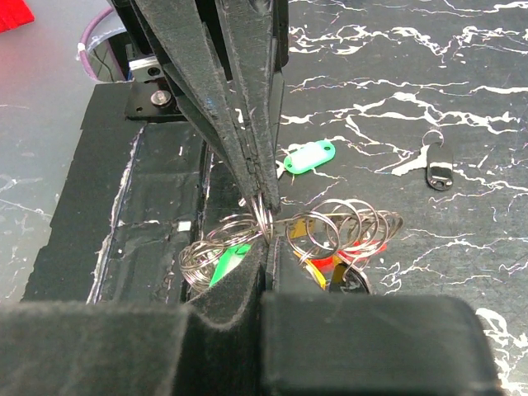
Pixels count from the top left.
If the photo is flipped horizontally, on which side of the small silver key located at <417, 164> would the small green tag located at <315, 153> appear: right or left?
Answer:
right
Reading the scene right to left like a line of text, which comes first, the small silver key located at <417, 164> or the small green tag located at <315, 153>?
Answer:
the small silver key
